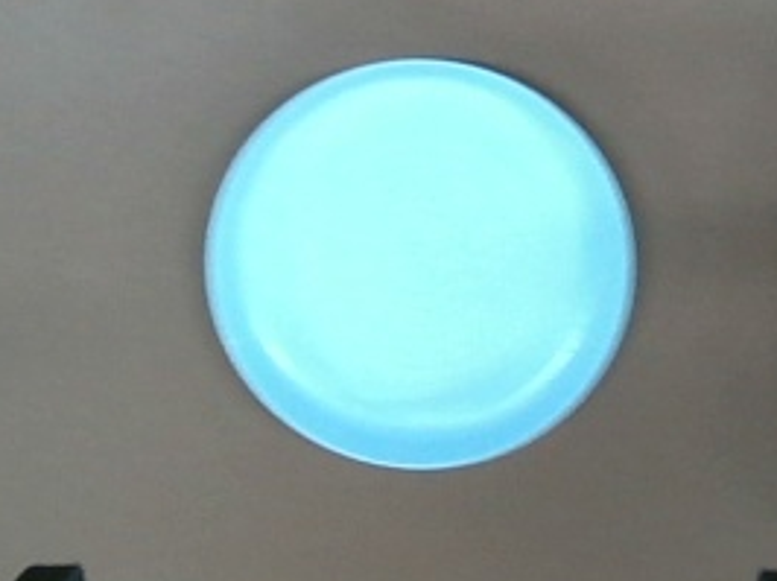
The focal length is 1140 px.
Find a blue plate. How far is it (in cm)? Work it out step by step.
Position in the image: (416, 261)
Opposite edges: (205, 264), (635, 264)
Span in pixels = 635 - 205 = 430 px
True span ≈ 19.0 cm
Distance from the camera = focal length · true span / span in pixels = 1140 · 19.0 / 430 = 50.4 cm
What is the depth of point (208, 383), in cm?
52.6
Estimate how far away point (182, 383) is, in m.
0.526
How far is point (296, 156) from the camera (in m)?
0.499
